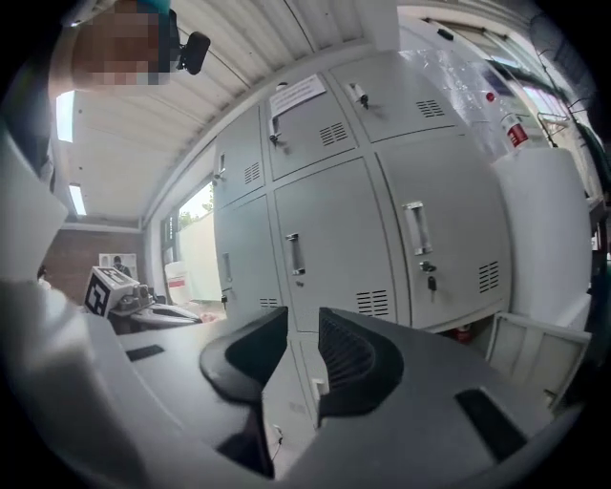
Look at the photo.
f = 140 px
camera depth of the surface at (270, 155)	42.9 centimeters.
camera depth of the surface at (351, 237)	32.3 centimeters.
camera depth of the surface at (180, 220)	231.8 centimeters.
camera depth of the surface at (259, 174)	44.5 centimeters.
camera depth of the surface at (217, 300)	171.5 centimeters.
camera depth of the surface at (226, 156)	53.3 centimeters.
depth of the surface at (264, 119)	45.3 centimeters.
